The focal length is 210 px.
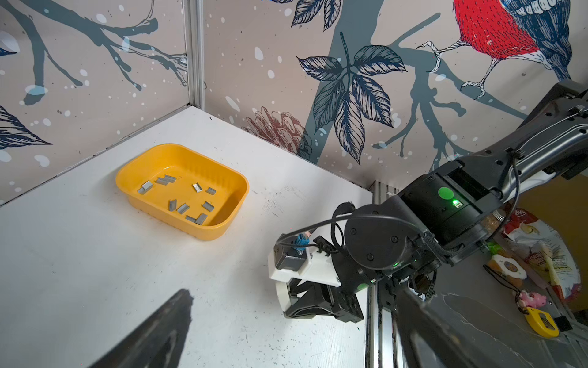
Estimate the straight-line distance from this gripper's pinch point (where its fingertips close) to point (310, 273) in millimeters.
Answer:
175

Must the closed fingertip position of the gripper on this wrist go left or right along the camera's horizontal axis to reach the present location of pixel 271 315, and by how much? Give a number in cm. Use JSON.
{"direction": "left", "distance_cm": 3.7}

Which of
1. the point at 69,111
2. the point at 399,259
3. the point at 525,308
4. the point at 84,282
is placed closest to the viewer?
the point at 399,259

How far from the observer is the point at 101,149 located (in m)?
0.537

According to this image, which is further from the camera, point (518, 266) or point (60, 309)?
point (518, 266)

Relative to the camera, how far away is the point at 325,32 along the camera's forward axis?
526 mm

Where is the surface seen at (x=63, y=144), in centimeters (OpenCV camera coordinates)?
(-50.8, -7.2, 45.8)

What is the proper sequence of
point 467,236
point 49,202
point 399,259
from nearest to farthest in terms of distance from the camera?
point 399,259 → point 467,236 → point 49,202

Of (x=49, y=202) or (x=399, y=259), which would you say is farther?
(x=49, y=202)

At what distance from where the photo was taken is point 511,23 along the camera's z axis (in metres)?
0.420

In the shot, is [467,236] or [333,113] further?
[333,113]

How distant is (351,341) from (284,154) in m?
0.504

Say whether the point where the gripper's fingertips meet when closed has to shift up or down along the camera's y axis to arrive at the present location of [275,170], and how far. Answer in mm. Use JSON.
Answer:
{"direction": "up", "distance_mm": 76}

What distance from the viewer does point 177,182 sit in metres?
0.510

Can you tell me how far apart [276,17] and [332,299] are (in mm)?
617

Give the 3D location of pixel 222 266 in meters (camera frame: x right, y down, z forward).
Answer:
(-0.139, 0.162, 0.410)

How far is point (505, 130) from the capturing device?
0.537 meters

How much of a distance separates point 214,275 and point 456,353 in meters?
0.407

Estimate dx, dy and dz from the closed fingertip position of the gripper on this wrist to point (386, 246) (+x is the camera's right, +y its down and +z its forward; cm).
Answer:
(8.8, 0.7, 9.8)

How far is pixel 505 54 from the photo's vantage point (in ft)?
1.478

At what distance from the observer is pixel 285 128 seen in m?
0.740

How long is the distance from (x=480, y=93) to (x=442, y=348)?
2.132ft

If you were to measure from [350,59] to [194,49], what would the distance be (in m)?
0.497

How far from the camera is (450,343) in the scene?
0.064 meters

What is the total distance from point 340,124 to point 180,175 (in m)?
0.484

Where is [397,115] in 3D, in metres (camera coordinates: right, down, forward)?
(0.301, -0.170, 0.592)

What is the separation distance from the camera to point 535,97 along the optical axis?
0.481 metres
